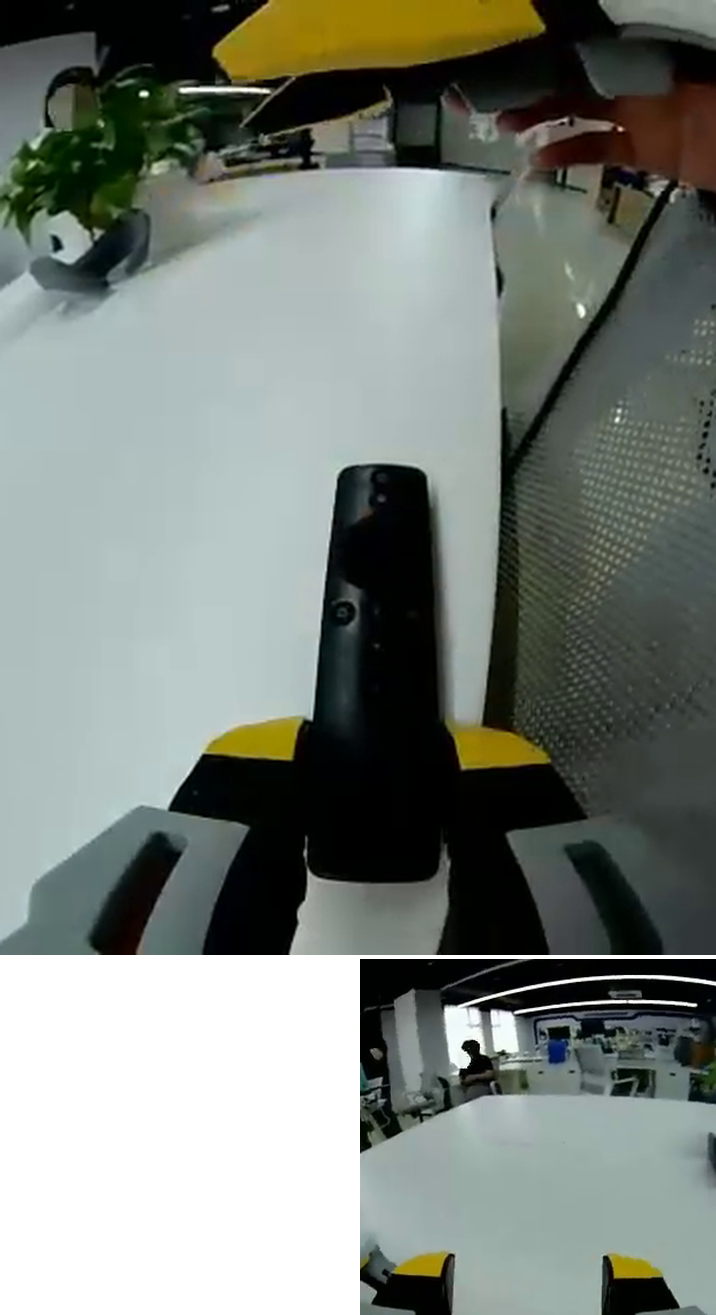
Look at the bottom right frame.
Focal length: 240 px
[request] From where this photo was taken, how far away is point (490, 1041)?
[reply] Point (490, 1041) sits about 5.01m away.
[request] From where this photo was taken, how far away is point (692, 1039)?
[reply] Point (692, 1039) sits about 2.43m away.
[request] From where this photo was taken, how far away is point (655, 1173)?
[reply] Point (655, 1173) sits about 0.46m away.
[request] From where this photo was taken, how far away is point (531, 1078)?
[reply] Point (531, 1078) sits about 2.83m away.
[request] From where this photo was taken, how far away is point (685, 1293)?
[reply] Point (685, 1293) sits about 0.20m away.
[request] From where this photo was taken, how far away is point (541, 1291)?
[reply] Point (541, 1291) sits about 0.24m away.
